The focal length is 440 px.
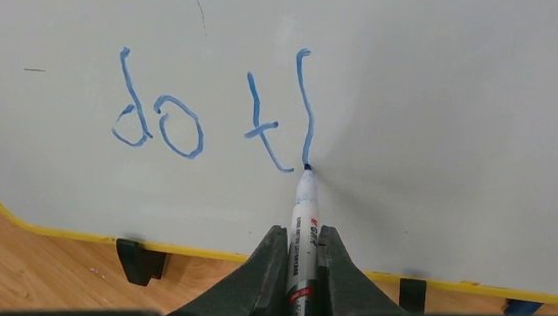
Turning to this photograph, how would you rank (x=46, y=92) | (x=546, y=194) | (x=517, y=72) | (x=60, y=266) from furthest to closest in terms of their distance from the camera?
(x=60, y=266) → (x=46, y=92) → (x=546, y=194) → (x=517, y=72)

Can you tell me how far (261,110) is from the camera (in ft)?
0.61

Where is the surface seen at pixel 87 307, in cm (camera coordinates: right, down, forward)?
(-12.3, 9.7, 29.2)

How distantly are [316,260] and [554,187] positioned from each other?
112mm

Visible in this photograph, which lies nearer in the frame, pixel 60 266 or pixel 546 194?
pixel 546 194

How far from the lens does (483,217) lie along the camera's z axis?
183 mm

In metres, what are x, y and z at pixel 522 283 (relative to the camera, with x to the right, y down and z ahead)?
(0.117, 0.060, 0.196)

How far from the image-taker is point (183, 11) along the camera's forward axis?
17.3cm

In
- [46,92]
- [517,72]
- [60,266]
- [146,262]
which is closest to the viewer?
[517,72]

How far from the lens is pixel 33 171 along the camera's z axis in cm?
24.7

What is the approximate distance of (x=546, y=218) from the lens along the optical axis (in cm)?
17.3

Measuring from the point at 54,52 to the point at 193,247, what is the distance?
117mm

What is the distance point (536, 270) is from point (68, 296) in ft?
0.92

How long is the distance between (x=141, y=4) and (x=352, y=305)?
0.476 ft

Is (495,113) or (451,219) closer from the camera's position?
(495,113)

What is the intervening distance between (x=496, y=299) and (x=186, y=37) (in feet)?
0.67

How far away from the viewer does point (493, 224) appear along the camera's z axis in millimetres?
183

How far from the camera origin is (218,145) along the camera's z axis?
0.668ft

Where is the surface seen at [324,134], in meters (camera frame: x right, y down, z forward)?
(0.020, -0.010, 0.183)

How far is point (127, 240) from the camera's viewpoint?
0.26 m

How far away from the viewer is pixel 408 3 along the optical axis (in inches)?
5.73

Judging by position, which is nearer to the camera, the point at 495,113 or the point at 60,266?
the point at 495,113
